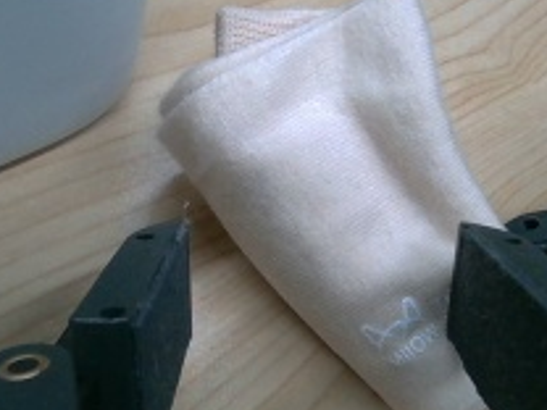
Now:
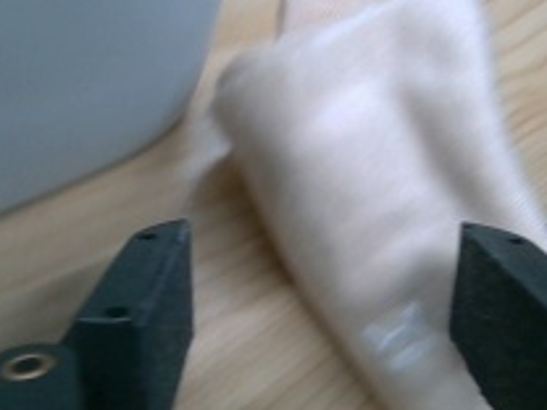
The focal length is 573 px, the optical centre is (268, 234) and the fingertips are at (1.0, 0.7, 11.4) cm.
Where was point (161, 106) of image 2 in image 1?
[93, 97]
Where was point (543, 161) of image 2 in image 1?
[484, 138]
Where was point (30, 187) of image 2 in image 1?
out of view
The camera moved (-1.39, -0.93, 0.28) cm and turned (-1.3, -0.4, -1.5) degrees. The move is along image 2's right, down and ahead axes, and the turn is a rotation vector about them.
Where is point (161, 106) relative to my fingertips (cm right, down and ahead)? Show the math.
Same point in image 1: (93, 97)
Lens distortion: small
With the camera's turn undone = (93, 97) rotated by (1.3, 0.4, 1.5) degrees = (100, 79)
Disparity in x = 100 - 161 = -61 px
Pixels from centre = 100 - 268 = -168 px
Depth = (focal length * move right - pixels from centre * move ahead) / disparity = (573 * (-1.39) - (-168) * 0.28) / (-61) = (-796.47 - (-47.04)) / (-61) = -749.43 / (-61) = 12.3 cm
Right of the camera = (x - centre x) * depth / focal length = (161 - 268) * 12.3 / 573 = -2.3 cm
Down from the camera = (y - centre y) * depth / focal length = (106 - 234) * 12.3 / 573 = -2.7 cm
Offset = (right, down, depth) - fingertips = (-2.3, -2.7, 12.3) - (1.0, 0.7, 11.4) = (-3.3, -3.4, 0.9) cm
Would closing now pinch that exact spot? no
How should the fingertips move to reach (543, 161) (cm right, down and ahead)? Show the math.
Same point in image 1: (484, 138)
Lens distortion: small
With the camera's turn undone = (484, 138) rotated by (1.3, 0.4, 1.5) degrees = (492, 130)
Disparity in x = 492 - 543 = -51 px
Pixels from centre = 492 - 268 = 224 px
Depth = (focal length * move right - pixels from centre * move ahead) / disparity = (573 * (-1.39) - 224 * 0.28) / (-51) = (-796.47 - 62.72) / (-51) = -859.19 / (-51) = 16.8 cm
Right of the camera = (x - centre x) * depth / focal length = (543 - 268) * 16.8 / 573 = 8.1 cm
Down from the camera = (y - centre y) * depth / focal length = (161 - 234) * 16.8 / 573 = -2.1 cm
Offset = (right, down, depth) - fingertips = (8.1, -2.1, 16.8) - (1.0, 0.7, 11.4) = (7.1, -2.8, 5.4) cm
Would closing now pinch that exact spot? no
